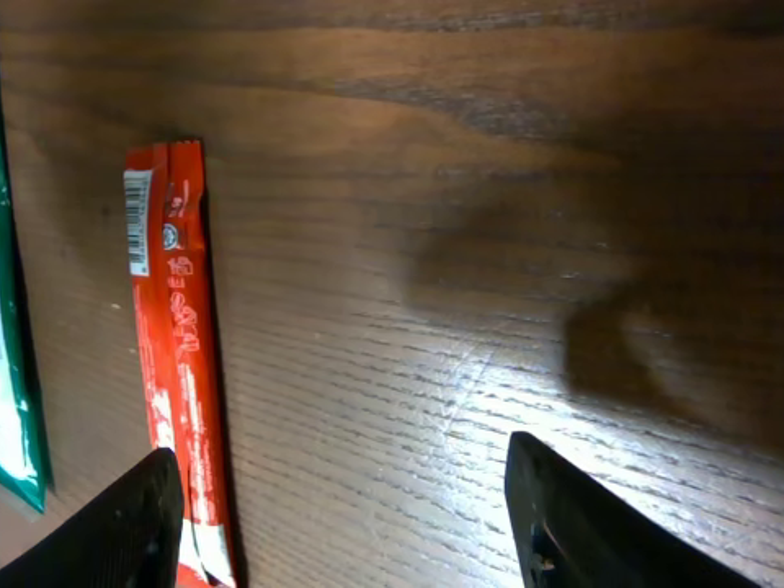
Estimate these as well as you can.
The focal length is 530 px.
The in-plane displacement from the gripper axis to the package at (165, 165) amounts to 5 centimeters to the left and 4 centimeters up.
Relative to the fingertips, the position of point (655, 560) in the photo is lower.
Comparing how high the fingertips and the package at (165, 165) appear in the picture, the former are lower.
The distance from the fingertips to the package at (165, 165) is 11 centimeters.
